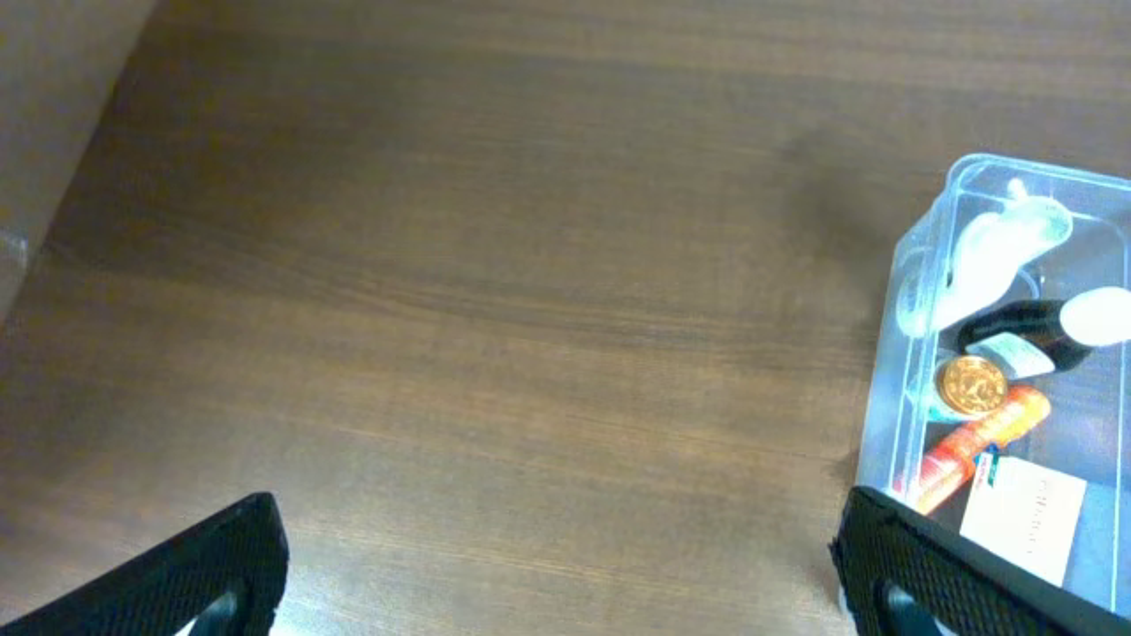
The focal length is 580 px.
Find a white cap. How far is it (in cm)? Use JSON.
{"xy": [1098, 311], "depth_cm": 32.9}
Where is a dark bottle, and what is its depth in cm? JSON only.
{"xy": [1034, 336], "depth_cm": 35.7}
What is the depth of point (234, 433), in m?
0.460
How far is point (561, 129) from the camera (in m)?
0.520
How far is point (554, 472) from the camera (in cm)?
42.9
